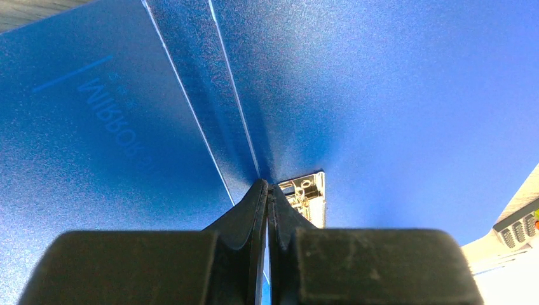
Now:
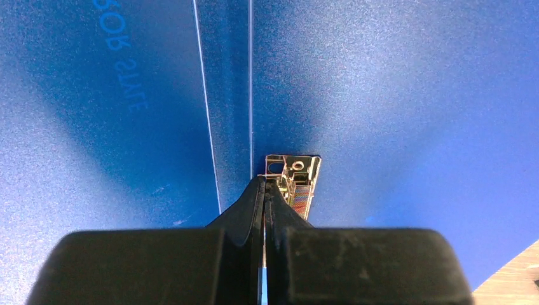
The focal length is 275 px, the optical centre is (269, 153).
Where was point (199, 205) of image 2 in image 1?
hidden
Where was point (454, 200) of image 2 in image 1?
[437, 179]
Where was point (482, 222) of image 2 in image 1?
[457, 192]
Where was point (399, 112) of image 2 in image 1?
[395, 118]
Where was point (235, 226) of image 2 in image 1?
on the gripper
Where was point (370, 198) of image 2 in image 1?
[371, 192]
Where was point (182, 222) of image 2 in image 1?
hidden
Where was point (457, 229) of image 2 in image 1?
[439, 201]
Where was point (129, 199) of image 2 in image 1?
hidden
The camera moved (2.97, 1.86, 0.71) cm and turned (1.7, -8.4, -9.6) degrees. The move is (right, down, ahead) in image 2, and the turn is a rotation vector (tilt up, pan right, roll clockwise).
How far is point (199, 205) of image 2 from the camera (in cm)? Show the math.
Same point in image 1: hidden, so can't triangulate
Estimated depth ≈ 15.9 cm
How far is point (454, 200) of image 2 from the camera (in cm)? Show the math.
Same point in image 1: (437, 179)
Lens distortion: small
Without the rotation = (437, 179) rotated by (-1.7, 8.4, 9.6) degrees = (491, 225)
Parallax in x = 491 - 454 = 37 px
Pixels from centre = 491 - 269 = 222 px
Depth = (focal length * move right - pixels from centre * move ahead) / parallax = (275 * 2.97 - 222 * 0.71) / 37 = (816.75 - 157.62) / 37 = 659.13 / 37 = 17.8 cm
